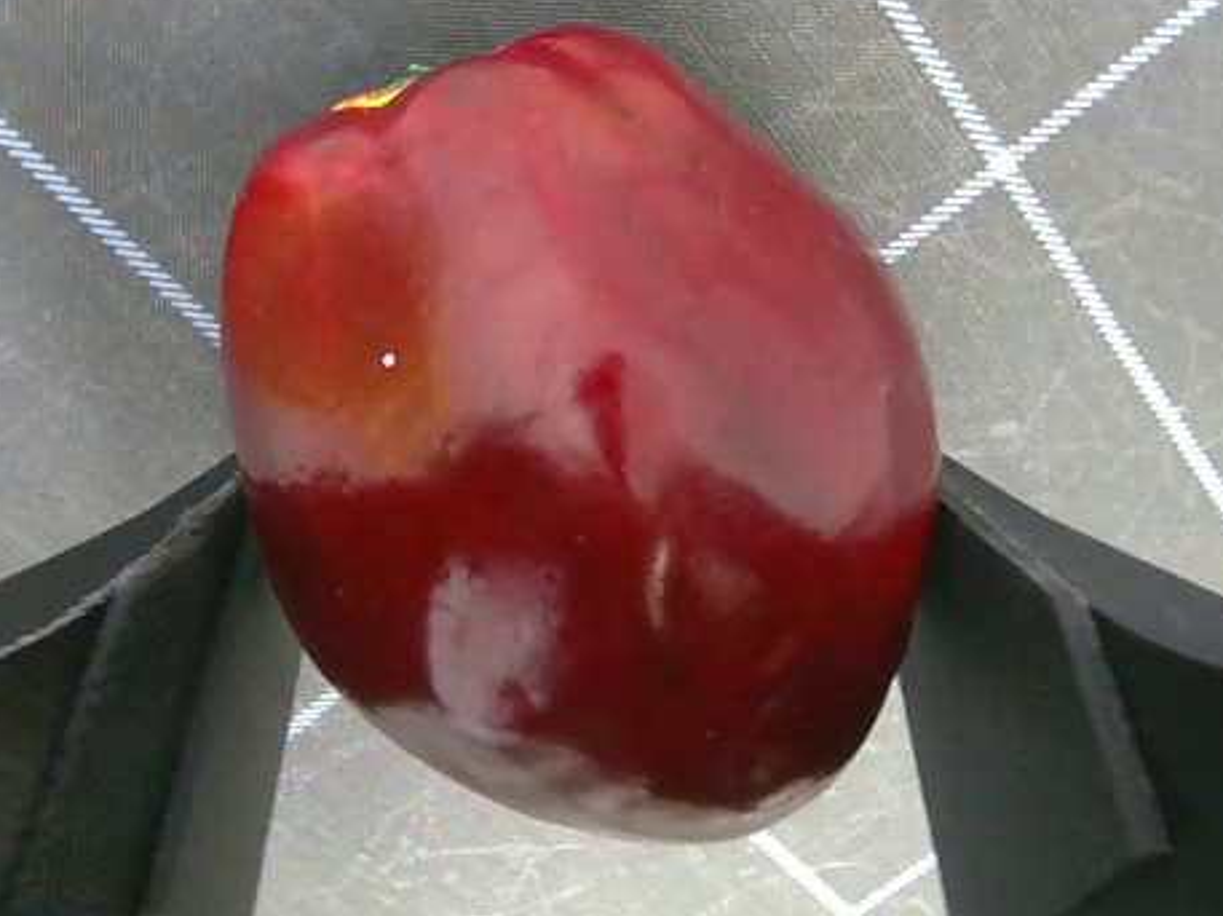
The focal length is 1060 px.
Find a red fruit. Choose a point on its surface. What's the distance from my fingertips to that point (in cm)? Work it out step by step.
Where the fingertips would meet: at (599, 456), depth ~ 14.9 cm
Red fruit: at (571, 456), depth ~ 9.2 cm
Ahead = object depth - fingertip depth = 9.2 - 14.9 = -5.7 cm
Right of the fingertips ~ -0.1 cm
Down from the fingertips ~ -0.7 cm
Straight-line distance = sqrt(ahead**2 + right**2 + down**2) = sqrt((-5.7)**2 + (-0.1)**2 + (-0.7)**2) = 5.7 cm
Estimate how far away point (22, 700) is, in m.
0.069
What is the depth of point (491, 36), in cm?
14.2
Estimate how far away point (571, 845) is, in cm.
19.2
